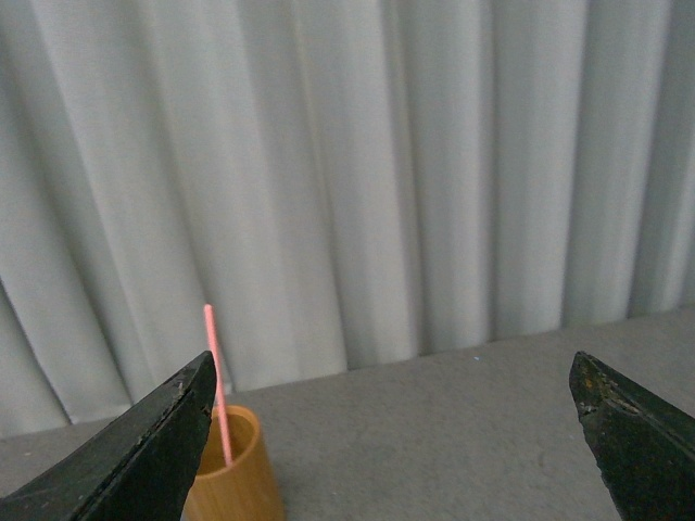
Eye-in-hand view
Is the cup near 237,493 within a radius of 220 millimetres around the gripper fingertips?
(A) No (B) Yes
A
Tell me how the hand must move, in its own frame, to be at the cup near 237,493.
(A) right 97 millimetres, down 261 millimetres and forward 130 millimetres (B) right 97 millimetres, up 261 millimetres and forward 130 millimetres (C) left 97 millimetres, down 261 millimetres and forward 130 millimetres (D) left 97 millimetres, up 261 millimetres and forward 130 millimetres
C
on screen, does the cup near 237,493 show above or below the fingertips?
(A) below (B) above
A
